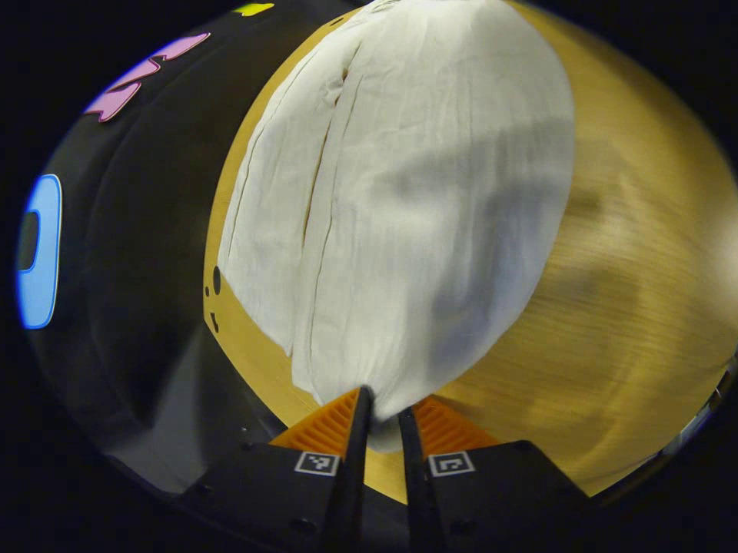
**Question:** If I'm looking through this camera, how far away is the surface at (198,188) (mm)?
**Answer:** Approximately 374 millimetres

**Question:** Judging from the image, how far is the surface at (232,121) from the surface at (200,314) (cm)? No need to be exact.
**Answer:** Approximately 48 centimetres

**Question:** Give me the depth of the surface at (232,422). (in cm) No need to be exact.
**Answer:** Approximately 37 centimetres

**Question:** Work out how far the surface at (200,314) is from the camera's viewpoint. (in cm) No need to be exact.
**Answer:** Approximately 45 centimetres

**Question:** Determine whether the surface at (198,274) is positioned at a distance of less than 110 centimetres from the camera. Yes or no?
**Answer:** Yes

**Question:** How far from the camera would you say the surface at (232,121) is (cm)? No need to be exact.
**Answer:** Approximately 36 centimetres

